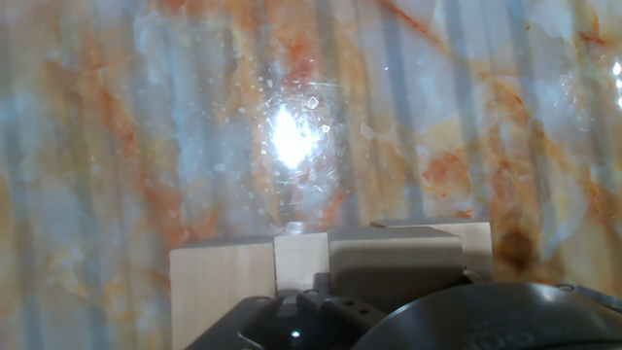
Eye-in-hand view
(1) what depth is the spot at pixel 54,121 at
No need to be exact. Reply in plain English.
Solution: The scene depth at the spot at pixel 54,121 is 31 cm.
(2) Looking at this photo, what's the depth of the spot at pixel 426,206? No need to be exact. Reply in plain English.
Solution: The spot at pixel 426,206 has a depth from the camera of 31 cm.
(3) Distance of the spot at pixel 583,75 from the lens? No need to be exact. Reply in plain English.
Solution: The z-distance from the camera to the spot at pixel 583,75 is 31 cm.
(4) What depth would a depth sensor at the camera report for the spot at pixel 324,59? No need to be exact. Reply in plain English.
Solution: The camera is separated from the spot at pixel 324,59 by 31 cm.
